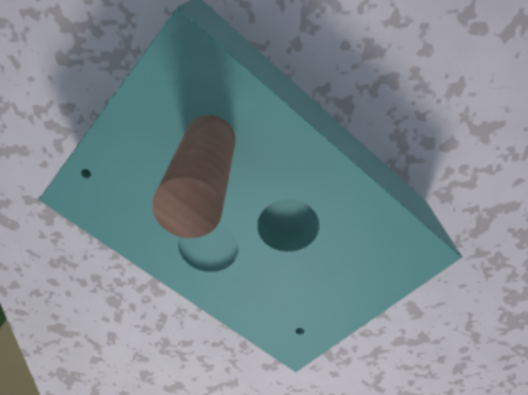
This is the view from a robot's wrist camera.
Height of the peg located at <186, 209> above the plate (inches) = 2.3
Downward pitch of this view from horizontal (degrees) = 61
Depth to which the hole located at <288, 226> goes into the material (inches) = 0.6
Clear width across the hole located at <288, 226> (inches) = 1.2
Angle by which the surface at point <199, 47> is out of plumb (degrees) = 90
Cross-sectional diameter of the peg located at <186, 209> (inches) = 0.9
